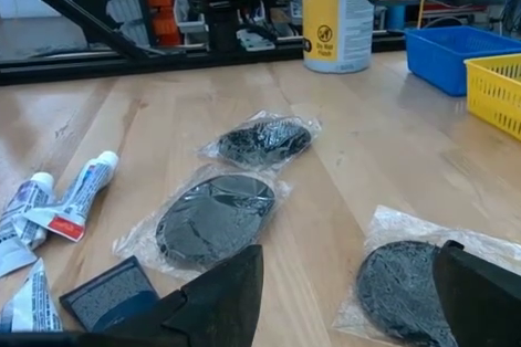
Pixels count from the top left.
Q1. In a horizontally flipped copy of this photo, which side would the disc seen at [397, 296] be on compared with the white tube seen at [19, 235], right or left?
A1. Left.

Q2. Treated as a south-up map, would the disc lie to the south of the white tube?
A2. No.

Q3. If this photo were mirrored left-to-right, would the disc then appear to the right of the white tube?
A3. No.

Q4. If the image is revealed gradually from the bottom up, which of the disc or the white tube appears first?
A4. The disc.

